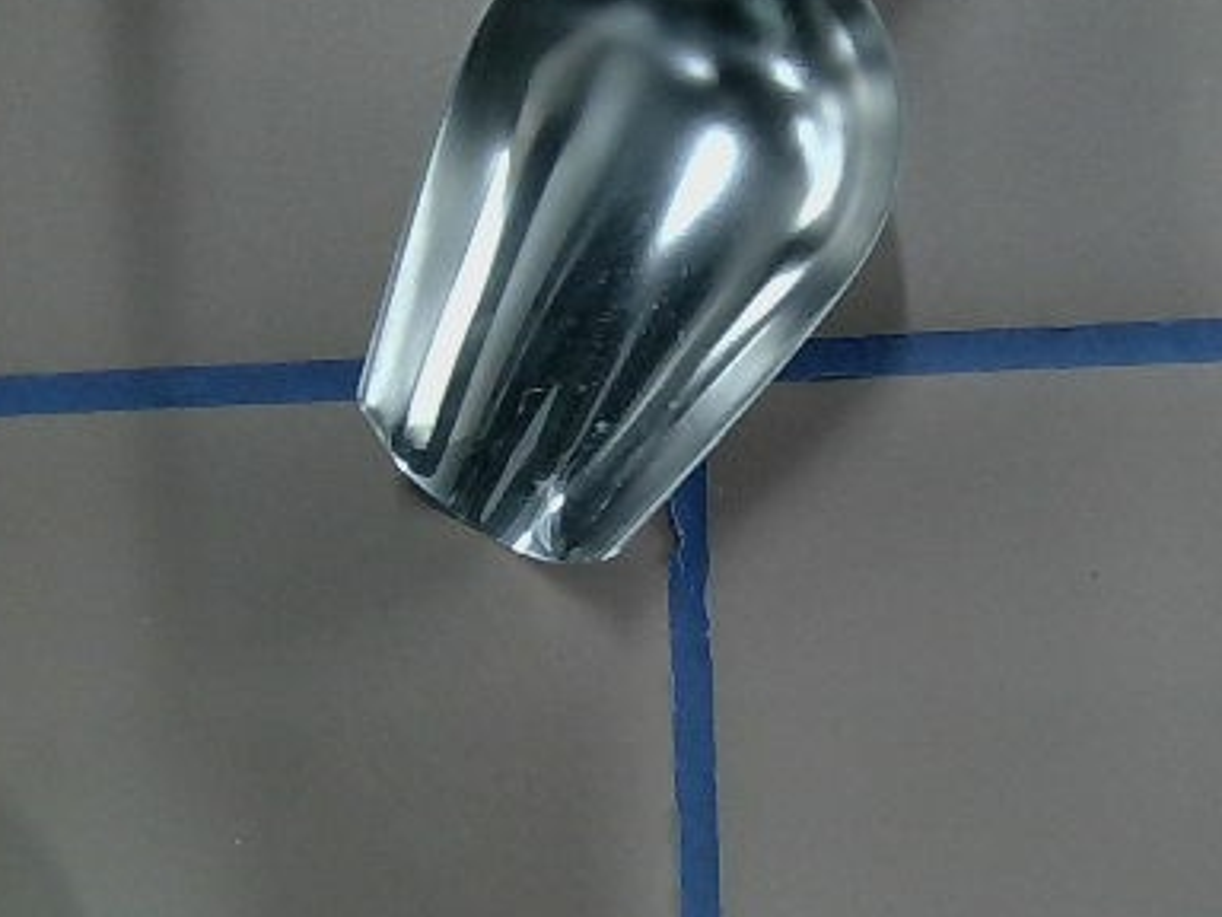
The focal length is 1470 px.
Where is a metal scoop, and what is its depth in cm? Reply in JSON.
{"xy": [628, 227], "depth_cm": 32.9}
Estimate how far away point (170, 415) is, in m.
0.360
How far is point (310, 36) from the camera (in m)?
0.357
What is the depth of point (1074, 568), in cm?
34.7
